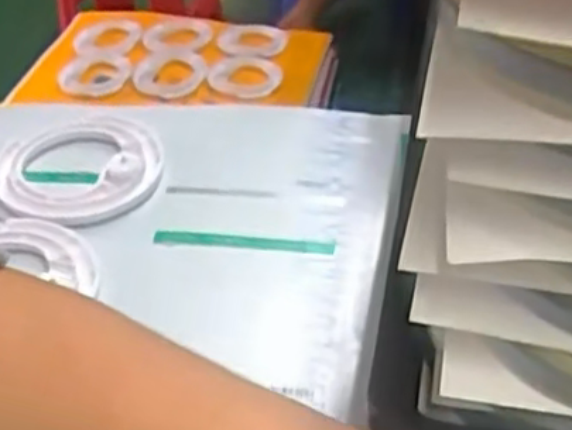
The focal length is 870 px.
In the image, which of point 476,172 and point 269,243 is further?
point 269,243

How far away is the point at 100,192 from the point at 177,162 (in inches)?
2.85

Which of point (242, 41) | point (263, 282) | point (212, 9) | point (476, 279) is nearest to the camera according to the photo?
point (476, 279)

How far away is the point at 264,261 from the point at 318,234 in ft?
0.15

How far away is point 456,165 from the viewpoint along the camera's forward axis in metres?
0.24

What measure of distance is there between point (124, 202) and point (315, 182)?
15.3 cm

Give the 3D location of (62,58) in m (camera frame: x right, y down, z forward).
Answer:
(-0.423, -0.297, 1.645)

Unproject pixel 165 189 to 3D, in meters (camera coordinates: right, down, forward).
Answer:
(-0.096, -0.020, 0.693)

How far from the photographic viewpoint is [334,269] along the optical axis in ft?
2.07

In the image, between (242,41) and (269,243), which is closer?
(269,243)

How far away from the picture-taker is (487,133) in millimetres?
233

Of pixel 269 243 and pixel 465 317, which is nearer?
pixel 465 317

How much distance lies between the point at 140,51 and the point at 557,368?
138.3cm

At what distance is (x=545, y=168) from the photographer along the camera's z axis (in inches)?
9.24

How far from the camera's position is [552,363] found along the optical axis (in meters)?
0.28

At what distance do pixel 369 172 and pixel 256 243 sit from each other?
122 millimetres

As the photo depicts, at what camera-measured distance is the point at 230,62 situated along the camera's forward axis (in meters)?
1.55

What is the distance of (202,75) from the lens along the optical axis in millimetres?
1568

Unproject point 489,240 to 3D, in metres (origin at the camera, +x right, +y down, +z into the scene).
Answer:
(0.059, 0.007, 0.254)

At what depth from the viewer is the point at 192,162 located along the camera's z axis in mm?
716

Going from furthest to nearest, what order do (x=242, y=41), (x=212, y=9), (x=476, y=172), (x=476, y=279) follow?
(x=212, y=9)
(x=242, y=41)
(x=476, y=279)
(x=476, y=172)

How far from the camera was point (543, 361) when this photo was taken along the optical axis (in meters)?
0.28

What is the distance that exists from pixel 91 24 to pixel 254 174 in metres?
1.16
